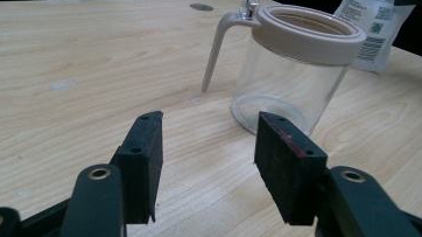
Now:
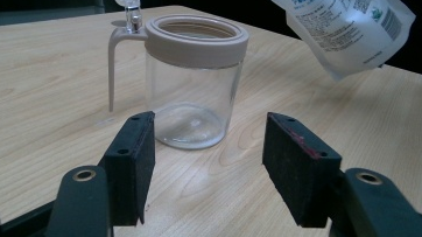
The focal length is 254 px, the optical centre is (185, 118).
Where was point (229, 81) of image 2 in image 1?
[331, 80]
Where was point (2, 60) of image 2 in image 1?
[98, 30]
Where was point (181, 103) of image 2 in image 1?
[279, 94]
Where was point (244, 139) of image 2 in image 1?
[328, 140]
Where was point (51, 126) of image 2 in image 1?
[145, 97]
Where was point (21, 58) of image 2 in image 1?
[113, 31]
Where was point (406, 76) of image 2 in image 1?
out of view
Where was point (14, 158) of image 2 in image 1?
[116, 121]
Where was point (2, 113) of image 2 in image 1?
[102, 79]
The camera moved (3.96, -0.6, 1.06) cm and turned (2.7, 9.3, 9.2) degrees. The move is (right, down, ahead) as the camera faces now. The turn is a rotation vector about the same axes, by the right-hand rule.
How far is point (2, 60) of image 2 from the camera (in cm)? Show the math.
Same point in image 1: (98, 30)
Lens distortion: small
Without the rotation = (98, 30) rotated by (-2.7, -9.3, -9.2) degrees = (37, 56)
Shift in x = 37 − 2 = 35 px
Pixels from centre = 37 − 185 = -148 px
Depth = (focal length × move right − pixels from centre × move ahead) ÷ shift = (254 × 3.96 − (-148) × 1.06) ÷ 35 = (1005.84 − (-156.88)) ÷ 35 = 1162.72 ÷ 35 = 33.2 cm
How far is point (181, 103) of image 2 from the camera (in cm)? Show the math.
Same point in image 1: (279, 94)
Lens distortion: small
Without the rotation = (279, 94) rotated by (-2.7, -9.3, -9.2) degrees = (230, 96)
Shift in x = 230 − 181 = 49 px
Pixels from centre = 230 − 185 = 45 px
Depth = (focal length × move right − pixels from centre × move ahead) ÷ shift = (254 × 3.96 − 45 × 1.06) ÷ 49 = (1005.84 − 47.7) ÷ 49 = 958.14 ÷ 49 = 19.6 cm
